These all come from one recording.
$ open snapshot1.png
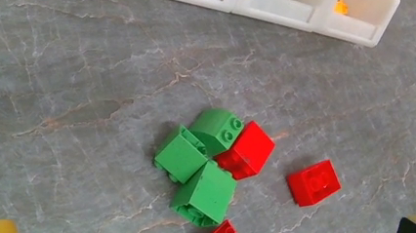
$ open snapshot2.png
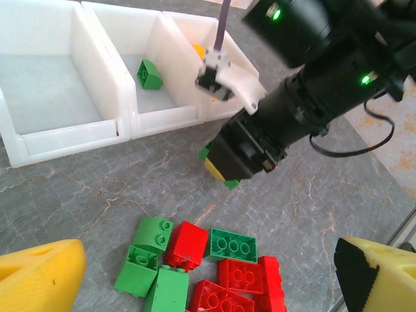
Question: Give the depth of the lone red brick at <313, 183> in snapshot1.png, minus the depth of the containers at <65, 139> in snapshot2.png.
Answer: 11.2cm

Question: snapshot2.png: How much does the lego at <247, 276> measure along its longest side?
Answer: 5.4cm

